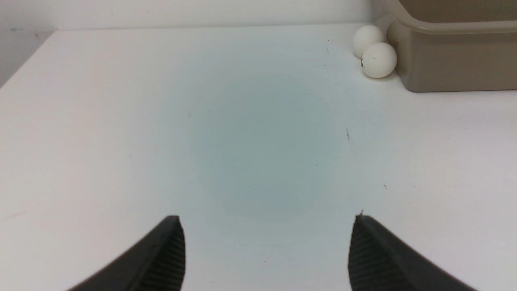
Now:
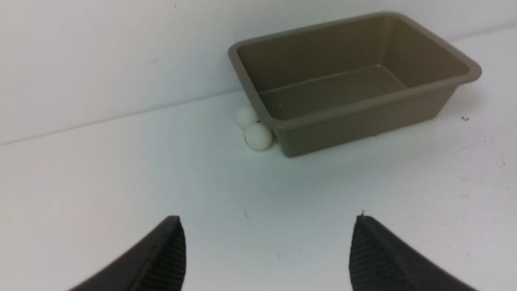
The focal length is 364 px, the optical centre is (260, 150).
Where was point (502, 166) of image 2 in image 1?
out of view
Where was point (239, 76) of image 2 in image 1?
out of view
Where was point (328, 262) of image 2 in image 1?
[455, 207]
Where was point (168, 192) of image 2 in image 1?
[261, 97]
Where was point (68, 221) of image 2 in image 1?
[150, 100]
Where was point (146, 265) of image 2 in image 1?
on the gripper
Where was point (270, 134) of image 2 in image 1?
[394, 57]
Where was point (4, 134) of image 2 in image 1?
[107, 16]
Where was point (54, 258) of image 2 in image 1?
[127, 128]
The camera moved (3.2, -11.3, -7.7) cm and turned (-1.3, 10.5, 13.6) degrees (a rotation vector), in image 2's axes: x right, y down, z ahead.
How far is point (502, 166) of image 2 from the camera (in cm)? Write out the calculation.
In image 1: out of view, so can't triangulate
Depth by eye ≈ 47.4 cm
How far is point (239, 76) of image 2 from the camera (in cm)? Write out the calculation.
In image 1: out of view, so can't triangulate
Depth by eye ≈ 49.1 cm
